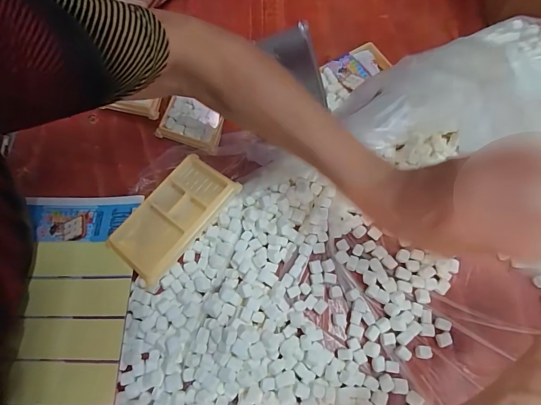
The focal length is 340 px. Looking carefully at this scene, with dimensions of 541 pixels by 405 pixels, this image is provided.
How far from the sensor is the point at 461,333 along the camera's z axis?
1.157 feet

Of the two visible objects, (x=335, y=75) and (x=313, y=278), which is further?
(x=335, y=75)

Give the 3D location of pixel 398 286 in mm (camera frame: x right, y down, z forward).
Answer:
(135, 88, 361)

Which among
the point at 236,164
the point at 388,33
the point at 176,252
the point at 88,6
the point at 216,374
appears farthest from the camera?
the point at 388,33

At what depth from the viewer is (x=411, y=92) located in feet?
1.139

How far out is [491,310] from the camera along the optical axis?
0.362 meters

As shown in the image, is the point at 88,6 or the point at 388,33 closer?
the point at 88,6

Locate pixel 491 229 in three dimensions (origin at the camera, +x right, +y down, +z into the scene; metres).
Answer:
(0.132, 0.016, 0.206)

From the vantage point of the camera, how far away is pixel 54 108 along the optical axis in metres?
0.259

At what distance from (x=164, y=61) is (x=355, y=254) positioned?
0.262 metres

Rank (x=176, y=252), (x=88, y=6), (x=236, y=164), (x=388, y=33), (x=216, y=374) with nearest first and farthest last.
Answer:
1. (x=88, y=6)
2. (x=216, y=374)
3. (x=176, y=252)
4. (x=236, y=164)
5. (x=388, y=33)

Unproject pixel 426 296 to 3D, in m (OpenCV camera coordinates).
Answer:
(0.161, 0.098, 0.356)

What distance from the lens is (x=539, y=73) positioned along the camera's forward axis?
32.8 centimetres

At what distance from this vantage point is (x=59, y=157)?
1.385ft

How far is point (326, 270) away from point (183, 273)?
0.151m

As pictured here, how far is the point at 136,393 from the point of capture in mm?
325

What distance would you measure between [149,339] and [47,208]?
19.6cm

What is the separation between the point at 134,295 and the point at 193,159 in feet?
0.524

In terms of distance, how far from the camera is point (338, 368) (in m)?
0.335

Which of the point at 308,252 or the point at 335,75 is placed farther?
the point at 335,75

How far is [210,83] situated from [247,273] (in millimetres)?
188

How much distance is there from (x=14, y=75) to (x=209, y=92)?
13.2 cm

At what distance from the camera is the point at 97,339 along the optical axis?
36.1 cm
